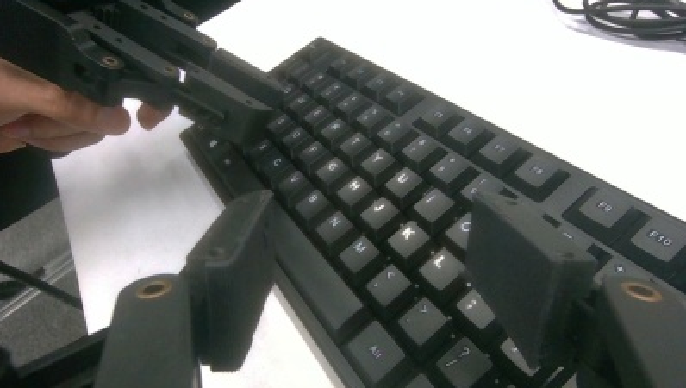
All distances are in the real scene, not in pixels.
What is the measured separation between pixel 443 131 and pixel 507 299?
122 millimetres

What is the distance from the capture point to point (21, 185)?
1090mm

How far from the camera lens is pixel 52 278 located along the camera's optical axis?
1112 mm

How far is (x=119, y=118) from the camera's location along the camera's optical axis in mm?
201

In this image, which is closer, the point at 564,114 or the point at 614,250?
the point at 614,250

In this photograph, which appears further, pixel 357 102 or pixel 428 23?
pixel 428 23

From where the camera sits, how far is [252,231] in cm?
7.9

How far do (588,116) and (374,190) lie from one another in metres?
0.122

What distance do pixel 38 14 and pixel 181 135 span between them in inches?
4.69

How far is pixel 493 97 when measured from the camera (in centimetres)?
22.3

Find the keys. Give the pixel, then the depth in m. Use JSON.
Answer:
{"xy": [386, 218], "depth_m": 0.165}

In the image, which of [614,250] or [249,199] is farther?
[614,250]

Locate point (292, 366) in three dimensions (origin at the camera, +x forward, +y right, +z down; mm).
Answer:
(158, -21, 73)

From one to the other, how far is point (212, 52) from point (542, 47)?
0.202 m

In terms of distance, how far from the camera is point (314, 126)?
21.7cm

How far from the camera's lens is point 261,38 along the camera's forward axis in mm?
347

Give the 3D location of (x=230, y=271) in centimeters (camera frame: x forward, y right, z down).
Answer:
(6.7, -2.0, 1.4)

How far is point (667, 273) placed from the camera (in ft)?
0.407
